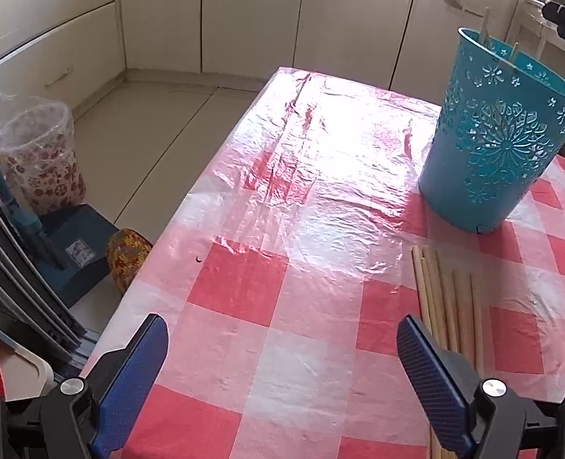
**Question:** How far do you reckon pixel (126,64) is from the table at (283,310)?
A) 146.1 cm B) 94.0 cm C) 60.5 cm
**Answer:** A) 146.1 cm

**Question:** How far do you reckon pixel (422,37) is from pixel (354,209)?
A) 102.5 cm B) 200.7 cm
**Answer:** A) 102.5 cm

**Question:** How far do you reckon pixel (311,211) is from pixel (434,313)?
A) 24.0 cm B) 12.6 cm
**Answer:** B) 12.6 cm

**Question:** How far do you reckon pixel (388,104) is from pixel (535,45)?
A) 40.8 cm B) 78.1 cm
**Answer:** B) 78.1 cm

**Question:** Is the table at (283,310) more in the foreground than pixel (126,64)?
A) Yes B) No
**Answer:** A) Yes

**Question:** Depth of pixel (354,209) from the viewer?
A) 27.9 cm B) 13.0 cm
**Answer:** A) 27.9 cm

